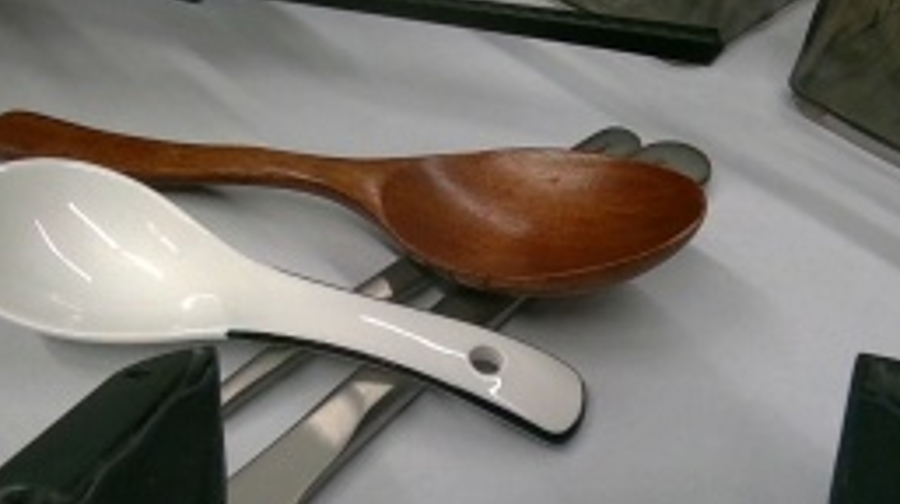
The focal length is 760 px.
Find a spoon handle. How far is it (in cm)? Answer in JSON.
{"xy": [471, 358], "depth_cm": 14.3}
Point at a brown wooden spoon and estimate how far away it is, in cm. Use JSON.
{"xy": [537, 222], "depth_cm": 15.0}
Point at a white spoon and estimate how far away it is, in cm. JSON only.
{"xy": [71, 250], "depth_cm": 15.9}
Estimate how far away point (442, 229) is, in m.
0.153
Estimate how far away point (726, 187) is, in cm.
18.5
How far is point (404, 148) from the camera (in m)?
0.197
